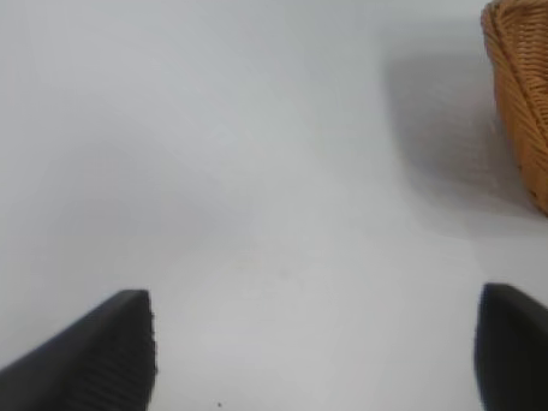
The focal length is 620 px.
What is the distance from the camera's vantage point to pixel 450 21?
60.5 centimetres

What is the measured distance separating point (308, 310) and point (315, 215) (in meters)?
0.079

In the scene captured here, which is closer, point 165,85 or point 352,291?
point 352,291

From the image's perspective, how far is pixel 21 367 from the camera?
91mm

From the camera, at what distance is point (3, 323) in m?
0.411

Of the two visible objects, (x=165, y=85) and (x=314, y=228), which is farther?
(x=165, y=85)

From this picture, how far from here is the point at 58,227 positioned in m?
0.459

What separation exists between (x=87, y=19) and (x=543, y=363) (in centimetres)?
60.5

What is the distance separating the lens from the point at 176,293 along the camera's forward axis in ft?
1.380

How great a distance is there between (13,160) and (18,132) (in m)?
0.031

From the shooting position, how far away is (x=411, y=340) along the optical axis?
1.290ft

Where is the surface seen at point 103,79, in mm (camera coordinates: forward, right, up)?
(561, -149, 111)

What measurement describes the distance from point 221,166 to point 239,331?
0.476 ft

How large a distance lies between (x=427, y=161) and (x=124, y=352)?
0.412 metres

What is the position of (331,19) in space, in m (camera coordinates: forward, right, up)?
(0.610, 0.056, 0.183)

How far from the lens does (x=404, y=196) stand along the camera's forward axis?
467 mm

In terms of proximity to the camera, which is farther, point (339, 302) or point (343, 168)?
point (343, 168)

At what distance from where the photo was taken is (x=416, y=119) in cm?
52.0

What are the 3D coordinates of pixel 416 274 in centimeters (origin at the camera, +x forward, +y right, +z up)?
(42.4, 9.8, -4.8)

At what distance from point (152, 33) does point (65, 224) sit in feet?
0.754

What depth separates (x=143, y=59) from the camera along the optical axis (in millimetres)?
578
